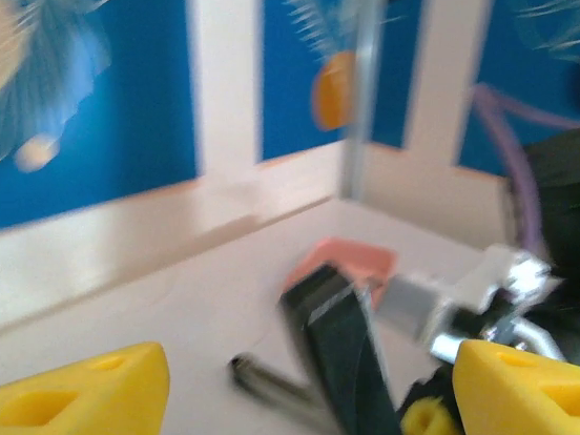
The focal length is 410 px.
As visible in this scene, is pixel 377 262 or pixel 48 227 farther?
pixel 377 262

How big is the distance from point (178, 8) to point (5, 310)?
1.503 ft

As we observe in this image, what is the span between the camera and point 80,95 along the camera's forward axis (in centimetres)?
51.7

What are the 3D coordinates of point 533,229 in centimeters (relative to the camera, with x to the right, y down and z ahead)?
(12.4, 0.6, 20.5)

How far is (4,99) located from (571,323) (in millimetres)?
561

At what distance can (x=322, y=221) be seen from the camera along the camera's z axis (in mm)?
843

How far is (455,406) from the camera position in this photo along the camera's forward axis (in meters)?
0.205

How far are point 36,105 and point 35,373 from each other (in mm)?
307

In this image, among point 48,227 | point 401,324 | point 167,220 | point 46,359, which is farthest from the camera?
point 167,220

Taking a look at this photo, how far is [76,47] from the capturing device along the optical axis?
0.497 metres

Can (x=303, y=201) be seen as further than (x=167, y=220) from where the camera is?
Yes

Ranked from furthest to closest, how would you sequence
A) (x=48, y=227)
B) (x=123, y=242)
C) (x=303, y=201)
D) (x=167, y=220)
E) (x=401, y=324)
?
(x=303, y=201)
(x=167, y=220)
(x=123, y=242)
(x=48, y=227)
(x=401, y=324)

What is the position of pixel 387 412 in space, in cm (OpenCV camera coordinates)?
(3.9, 7.7, 16.3)

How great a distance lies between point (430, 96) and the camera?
2.609 feet

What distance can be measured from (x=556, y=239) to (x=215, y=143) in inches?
22.34

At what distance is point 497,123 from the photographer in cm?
71.8

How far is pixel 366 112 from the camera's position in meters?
0.900

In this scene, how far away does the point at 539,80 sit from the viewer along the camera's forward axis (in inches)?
25.78

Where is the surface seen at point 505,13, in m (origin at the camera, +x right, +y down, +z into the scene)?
(0.360, -0.340, 0.662)

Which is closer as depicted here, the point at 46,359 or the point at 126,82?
the point at 46,359

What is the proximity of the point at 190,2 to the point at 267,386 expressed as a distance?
513 millimetres

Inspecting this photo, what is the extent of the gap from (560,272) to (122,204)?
552 millimetres

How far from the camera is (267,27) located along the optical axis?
685mm
